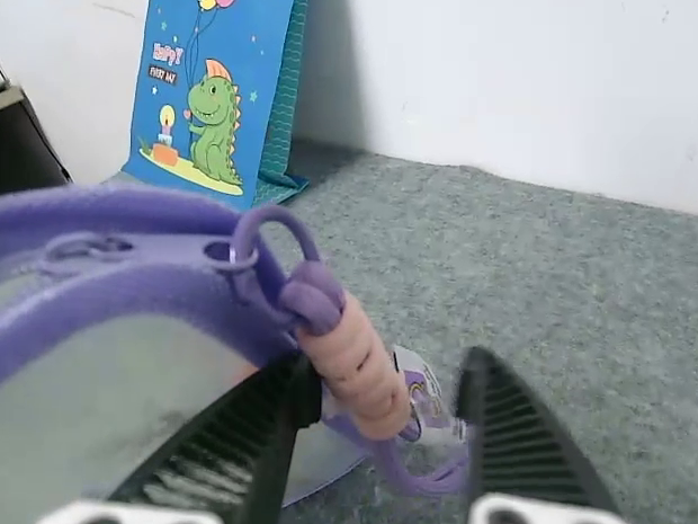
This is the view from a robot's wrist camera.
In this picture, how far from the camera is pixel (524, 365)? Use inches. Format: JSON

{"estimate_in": 11.1}

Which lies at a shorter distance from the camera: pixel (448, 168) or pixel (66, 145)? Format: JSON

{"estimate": "pixel (448, 168)"}

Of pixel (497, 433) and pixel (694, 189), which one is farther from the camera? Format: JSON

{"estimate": "pixel (694, 189)"}

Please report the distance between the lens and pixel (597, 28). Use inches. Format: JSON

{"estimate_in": 12.7}

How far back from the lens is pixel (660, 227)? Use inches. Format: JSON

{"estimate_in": 13.6}

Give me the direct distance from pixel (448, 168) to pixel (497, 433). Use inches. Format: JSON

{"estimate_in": 15.1}

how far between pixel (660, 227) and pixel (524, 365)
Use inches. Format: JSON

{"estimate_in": 6.2}

